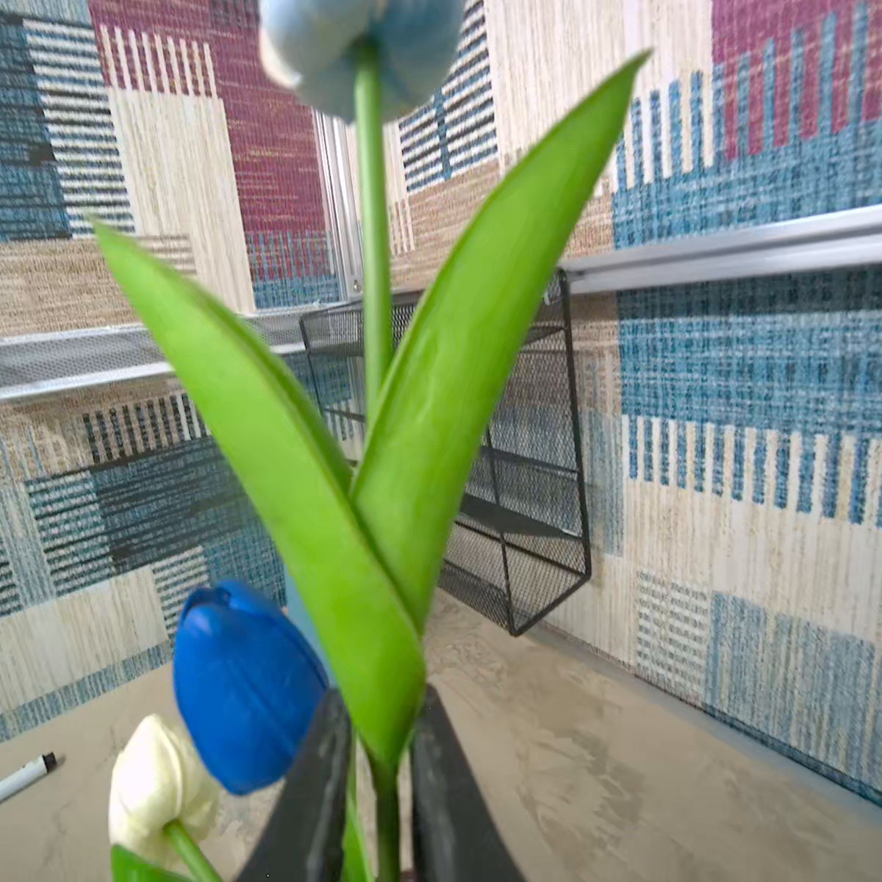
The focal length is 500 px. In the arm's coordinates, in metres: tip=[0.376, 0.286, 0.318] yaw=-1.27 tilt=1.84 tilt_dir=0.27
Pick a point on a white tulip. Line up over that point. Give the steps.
White tulip: at (160, 788)
Where the gripper would land: below the image
Gap right in the image ≈ -0.073 m
Gap up in the image ≈ 0.050 m
Image right, in the arm's axes = (cos(yaw), sin(yaw)) = (cos(-1.27), sin(-1.27)) = (0.296, -0.955)
Image up, in the arm's axes = (-sin(yaw), cos(yaw)) = (0.955, 0.296)
Move = gap right · image right + gap up · image up = -0.073 · (0.296, -0.955) + 0.050 · (0.955, 0.296) = (0.026, 0.085) m
Target = tip + move = (0.376, 0.286) + (0.026, 0.085) = (0.402, 0.371) m
Distance to move = √(0.026² + 0.085²) = 0.089 m
Lined up to begin with (within 0.02 m)? 0.089 ≥ 0.02, so no
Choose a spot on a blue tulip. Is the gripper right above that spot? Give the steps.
Blue tulip: at (248, 675)
Where the gripper would land: below the image
Gap right in the image ≈ -0.027 m
Gap up in the image ≈ 0.011 m
Image right, in the arm's axes = (cos(yaw), sin(yaw)) = (cos(-1.27), sin(-1.27)) = (0.296, -0.955)
Image up, in the arm's axes = (-sin(yaw), cos(yaw)) = (0.955, 0.296)
Move = gap right · image right + gap up · image up = -0.027 · (0.296, -0.955) + 0.011 · (0.955, 0.296) = (0.003, 0.029) m
Target = tip + move = (0.376, 0.286) + (0.003, 0.029) = (0.379, 0.315) m
Distance to move = √(0.003² + 0.029²) = 0.029 m
Lined up (within 0.02 m)? 0.029 ≥ 0.02, so no
